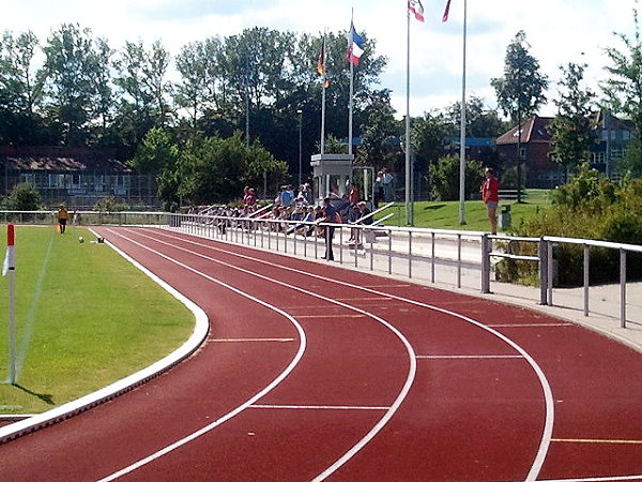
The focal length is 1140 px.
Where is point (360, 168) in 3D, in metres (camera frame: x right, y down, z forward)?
(1.68, -3.10, 48.88)

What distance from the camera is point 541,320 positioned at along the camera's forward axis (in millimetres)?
16844

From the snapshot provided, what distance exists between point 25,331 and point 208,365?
3719 mm

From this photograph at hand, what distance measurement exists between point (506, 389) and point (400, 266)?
650 inches

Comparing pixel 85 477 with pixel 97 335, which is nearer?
pixel 85 477

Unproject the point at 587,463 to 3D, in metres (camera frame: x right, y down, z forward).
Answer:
(1.86, 1.55, 7.93)

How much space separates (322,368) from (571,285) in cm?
969

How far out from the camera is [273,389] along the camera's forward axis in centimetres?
1121

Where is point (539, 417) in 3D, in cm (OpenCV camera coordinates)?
(185, 149, 963)

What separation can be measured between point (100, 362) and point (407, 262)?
15.6 metres

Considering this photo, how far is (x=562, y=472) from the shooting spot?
302 inches

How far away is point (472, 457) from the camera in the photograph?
8.17 metres

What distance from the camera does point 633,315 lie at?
15.6 m

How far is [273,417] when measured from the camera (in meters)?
9.81

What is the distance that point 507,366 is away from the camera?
12562 mm

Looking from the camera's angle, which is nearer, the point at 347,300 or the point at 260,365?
the point at 260,365

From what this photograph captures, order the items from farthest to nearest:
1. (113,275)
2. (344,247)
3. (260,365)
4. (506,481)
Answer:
(344,247) → (113,275) → (260,365) → (506,481)

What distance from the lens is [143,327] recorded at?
1584 cm

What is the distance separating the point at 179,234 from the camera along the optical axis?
190 ft

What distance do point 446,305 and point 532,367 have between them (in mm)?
6682

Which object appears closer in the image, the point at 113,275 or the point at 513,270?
the point at 513,270

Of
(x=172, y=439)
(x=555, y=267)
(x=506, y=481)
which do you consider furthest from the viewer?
(x=555, y=267)

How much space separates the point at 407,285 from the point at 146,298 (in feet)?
19.1
